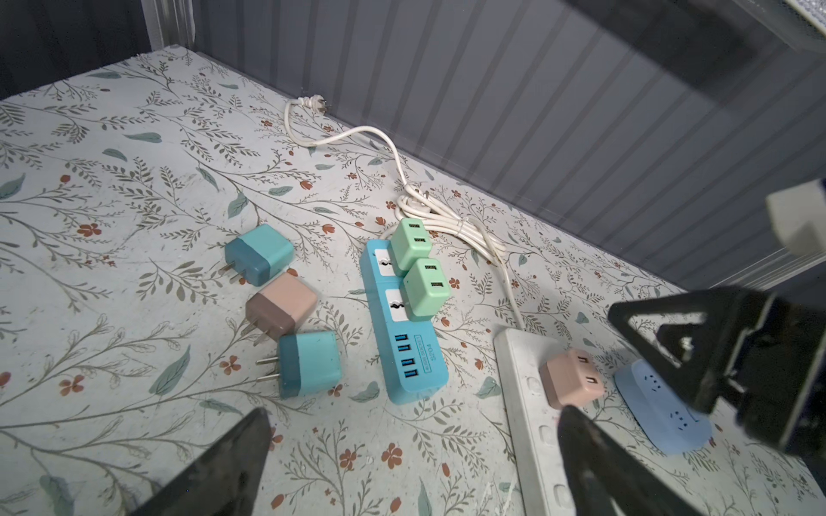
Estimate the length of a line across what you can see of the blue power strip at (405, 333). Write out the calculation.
Physical span ≈ 15.9 cm
Edge pixels: (382, 240), (421, 398)
Span in the image = √((421 - 382)² + (398 - 240)²) = 163 px
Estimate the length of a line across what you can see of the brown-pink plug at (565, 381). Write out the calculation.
Physical span ≈ 5.0 cm
Edge pixels: (545, 390), (595, 369)
Span in the image = √((595 - 545)² + (390 - 369)²) = 54 px
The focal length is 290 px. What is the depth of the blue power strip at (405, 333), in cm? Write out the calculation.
Distance from the camera = focal length · physical span / span in the image = 290 · 15.9 / 163 = 28.3 cm
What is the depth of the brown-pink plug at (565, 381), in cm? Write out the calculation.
Distance from the camera = focal length · physical span / span in the image = 290 · 5.0 / 54 = 26.9 cm
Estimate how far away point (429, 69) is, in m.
0.47
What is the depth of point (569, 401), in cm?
27.0
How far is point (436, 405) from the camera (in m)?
0.27
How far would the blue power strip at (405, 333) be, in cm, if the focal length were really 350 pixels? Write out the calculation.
Distance from the camera = focal length · physical span / span in the image = 350 · 15.9 / 163 = 34.1 cm
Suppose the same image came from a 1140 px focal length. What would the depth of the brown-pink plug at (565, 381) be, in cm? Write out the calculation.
Distance from the camera = focal length · physical span / span in the image = 1140 · 5.0 / 54 = 105.6 cm
